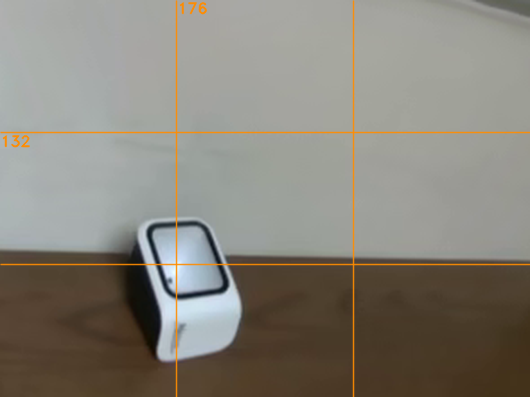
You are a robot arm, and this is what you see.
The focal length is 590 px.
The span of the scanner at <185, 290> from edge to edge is 10.1 cm.
